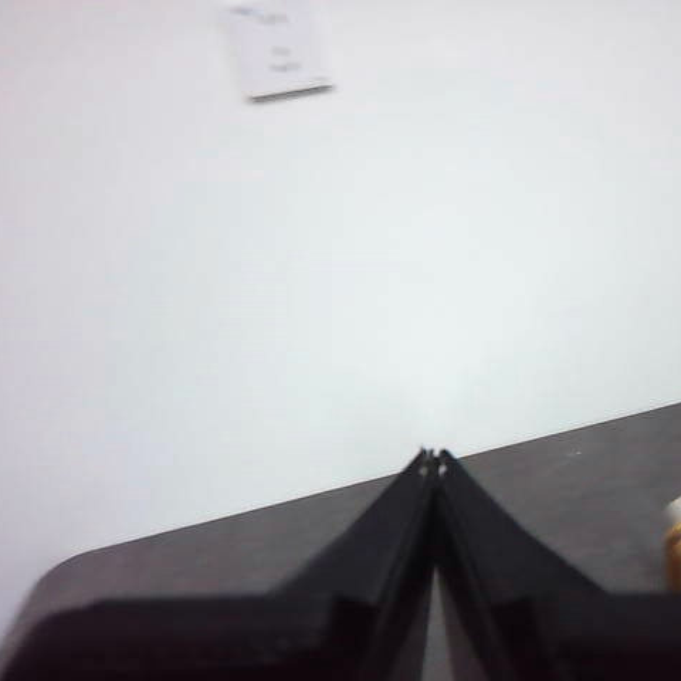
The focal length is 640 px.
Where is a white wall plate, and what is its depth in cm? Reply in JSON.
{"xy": [278, 53], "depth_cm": 65.9}
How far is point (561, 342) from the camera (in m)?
0.812
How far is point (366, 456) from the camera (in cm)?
80.7
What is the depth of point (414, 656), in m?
0.111
